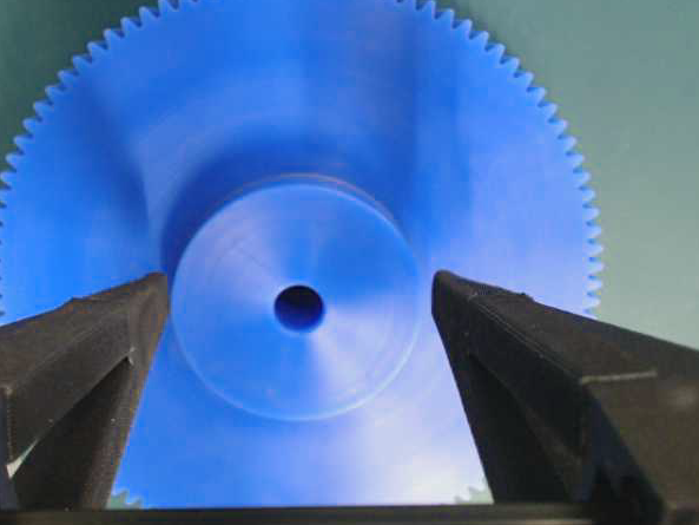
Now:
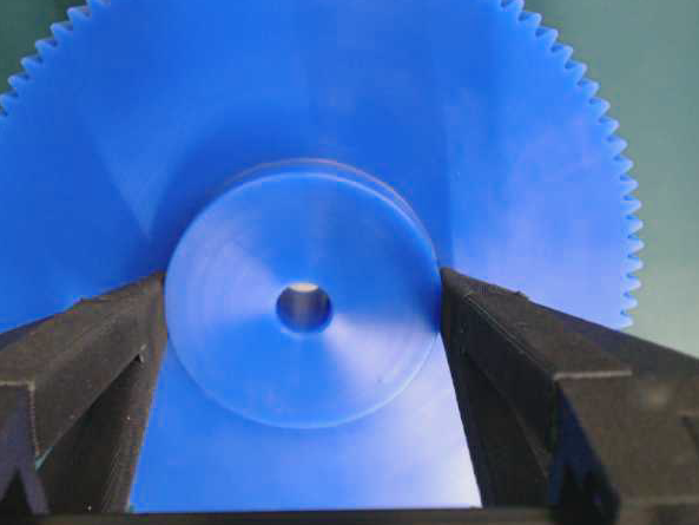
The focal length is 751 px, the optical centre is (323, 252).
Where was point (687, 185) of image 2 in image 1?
out of view
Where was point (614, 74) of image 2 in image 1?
out of view
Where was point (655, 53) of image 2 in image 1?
out of view
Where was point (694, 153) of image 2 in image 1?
out of view
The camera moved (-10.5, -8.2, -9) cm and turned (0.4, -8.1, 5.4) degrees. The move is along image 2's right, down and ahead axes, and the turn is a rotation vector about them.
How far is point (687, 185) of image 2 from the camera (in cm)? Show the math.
Match in image 1: out of view, so can't triangulate
Estimated depth ≈ 25.8 cm
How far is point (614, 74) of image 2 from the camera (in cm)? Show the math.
Match in image 1: out of view, so can't triangulate
Estimated depth ≈ 25.0 cm
